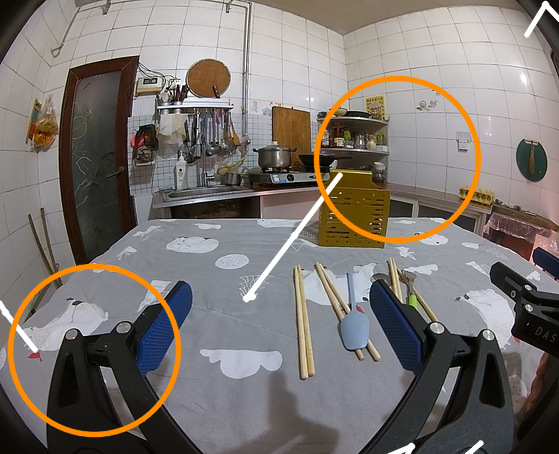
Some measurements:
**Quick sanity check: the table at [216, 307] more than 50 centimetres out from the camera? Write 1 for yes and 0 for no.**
0

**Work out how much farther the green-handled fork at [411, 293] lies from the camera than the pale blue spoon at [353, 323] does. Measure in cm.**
4.9

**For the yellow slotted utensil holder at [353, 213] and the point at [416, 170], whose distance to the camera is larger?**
point at [416, 170]

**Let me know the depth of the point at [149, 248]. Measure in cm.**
41.2

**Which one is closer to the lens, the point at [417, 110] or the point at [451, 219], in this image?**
point at [451, 219]

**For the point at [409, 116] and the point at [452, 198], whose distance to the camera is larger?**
point at [409, 116]

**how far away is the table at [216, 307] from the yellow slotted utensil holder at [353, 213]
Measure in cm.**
32.6

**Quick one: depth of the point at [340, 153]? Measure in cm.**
211.8

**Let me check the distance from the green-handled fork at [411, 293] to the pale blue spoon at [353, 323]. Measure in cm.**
12.0

